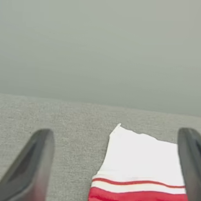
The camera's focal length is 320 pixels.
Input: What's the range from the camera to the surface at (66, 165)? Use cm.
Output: I'd say 33.6 cm.
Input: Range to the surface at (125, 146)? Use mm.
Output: Roughly 378 mm from the viewpoint.
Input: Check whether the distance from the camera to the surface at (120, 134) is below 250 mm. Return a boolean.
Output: False
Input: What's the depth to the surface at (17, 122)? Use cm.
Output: Close to 39.7 cm.
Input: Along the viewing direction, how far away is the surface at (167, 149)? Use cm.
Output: Around 39.3 cm.
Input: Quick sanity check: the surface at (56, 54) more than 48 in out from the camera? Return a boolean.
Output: False
